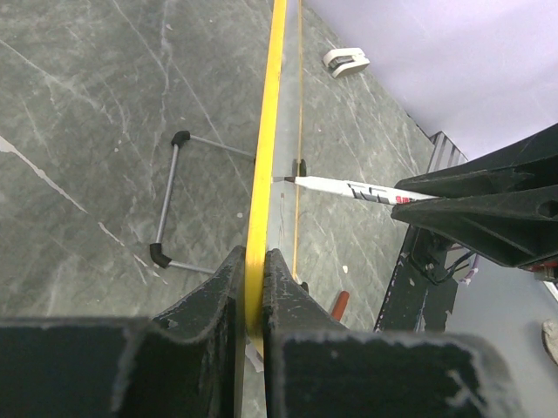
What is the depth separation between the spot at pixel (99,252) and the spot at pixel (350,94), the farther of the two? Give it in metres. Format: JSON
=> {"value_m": 0.346}
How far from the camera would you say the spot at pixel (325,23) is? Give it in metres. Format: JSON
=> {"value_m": 0.727}
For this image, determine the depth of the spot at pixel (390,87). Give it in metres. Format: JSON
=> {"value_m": 0.810}
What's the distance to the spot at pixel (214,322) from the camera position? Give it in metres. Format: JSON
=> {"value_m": 0.074}
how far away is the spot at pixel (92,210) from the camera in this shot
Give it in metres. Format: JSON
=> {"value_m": 0.333}
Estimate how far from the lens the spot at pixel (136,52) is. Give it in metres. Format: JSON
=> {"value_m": 0.430}
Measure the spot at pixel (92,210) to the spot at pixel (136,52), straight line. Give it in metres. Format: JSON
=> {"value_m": 0.206}
